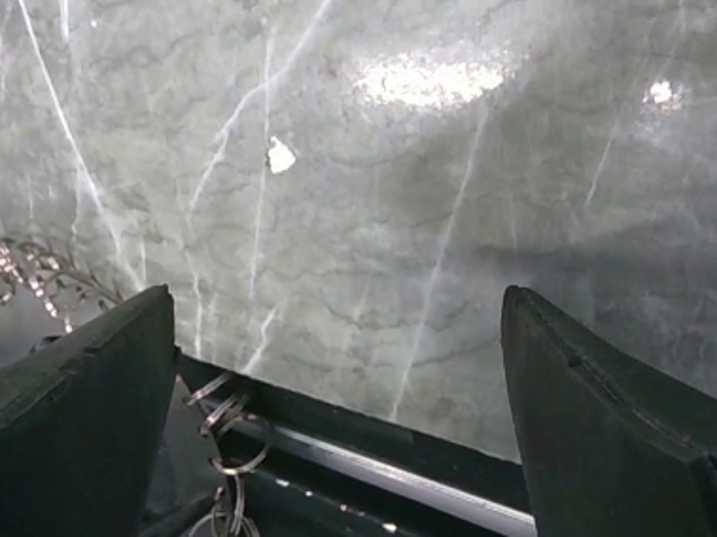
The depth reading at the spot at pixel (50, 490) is 9.2 centimeters.
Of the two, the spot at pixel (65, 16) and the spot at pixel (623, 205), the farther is the spot at pixel (65, 16).
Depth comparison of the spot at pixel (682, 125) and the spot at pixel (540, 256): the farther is the spot at pixel (540, 256).
